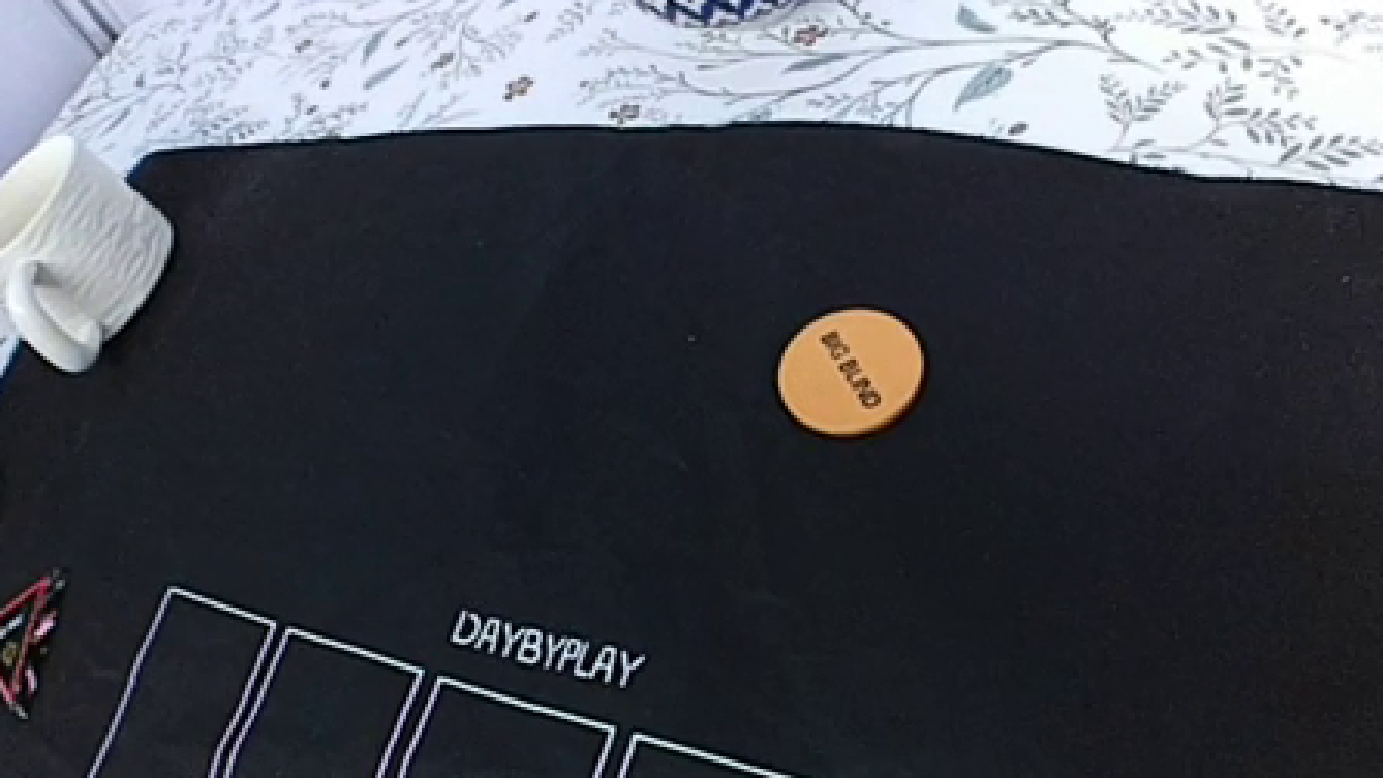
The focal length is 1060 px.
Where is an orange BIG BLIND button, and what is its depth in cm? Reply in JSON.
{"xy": [851, 367], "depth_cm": 34.7}
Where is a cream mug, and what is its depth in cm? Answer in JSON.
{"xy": [63, 240], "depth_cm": 42.6}
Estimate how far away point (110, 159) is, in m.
0.582
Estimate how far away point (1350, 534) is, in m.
0.282
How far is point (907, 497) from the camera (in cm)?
32.4
